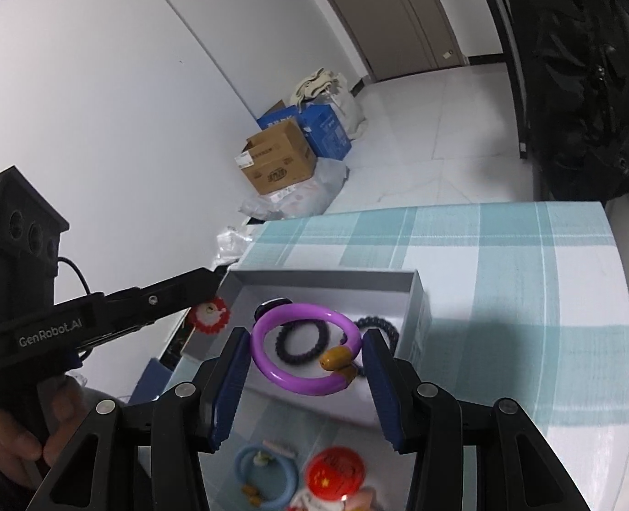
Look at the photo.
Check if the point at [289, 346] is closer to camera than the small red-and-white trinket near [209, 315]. nope
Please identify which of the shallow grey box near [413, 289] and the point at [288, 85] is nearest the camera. the shallow grey box near [413, 289]
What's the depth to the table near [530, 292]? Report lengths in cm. roughly 16.8cm
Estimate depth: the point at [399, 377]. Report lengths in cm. roughly 8.3cm
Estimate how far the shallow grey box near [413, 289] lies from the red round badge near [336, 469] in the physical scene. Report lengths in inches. roughly 5.1in
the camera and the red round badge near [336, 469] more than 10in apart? nope
